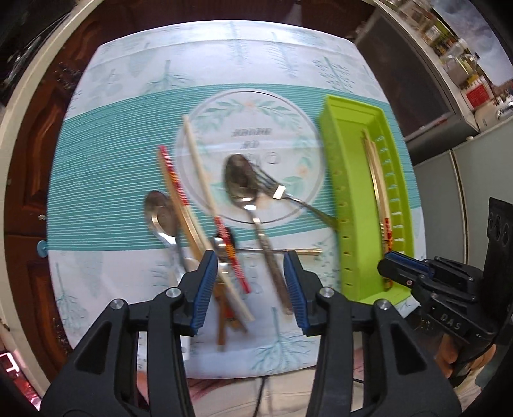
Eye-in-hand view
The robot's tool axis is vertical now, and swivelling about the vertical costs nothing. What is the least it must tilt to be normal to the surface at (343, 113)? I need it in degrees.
around 82 deg
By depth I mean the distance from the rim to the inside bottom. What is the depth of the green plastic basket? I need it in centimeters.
around 4.5 cm
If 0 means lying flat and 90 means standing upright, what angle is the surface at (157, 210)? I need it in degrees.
around 12 deg
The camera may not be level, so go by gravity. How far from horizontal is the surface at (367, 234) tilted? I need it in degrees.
around 0 deg
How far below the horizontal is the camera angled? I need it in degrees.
around 77 deg
